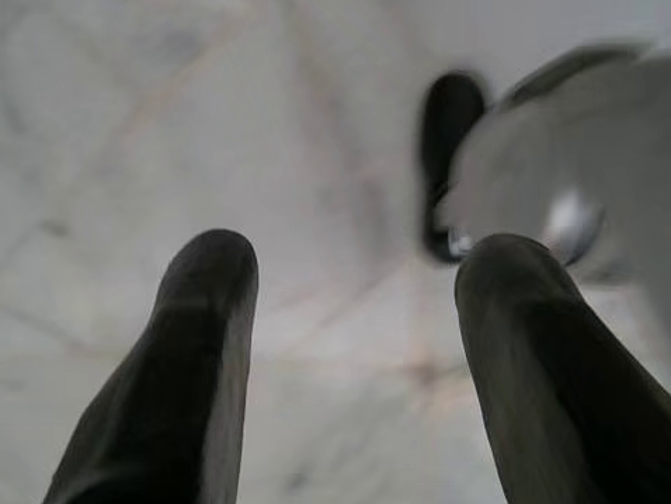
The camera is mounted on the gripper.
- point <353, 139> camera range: 59.9 cm.
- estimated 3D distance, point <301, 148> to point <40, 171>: 30.1 cm.
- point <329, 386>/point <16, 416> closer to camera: Point <329, 386>.
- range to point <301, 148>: 60.4 cm.
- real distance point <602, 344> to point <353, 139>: 54.2 cm.
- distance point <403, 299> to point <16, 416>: 57.9 cm.
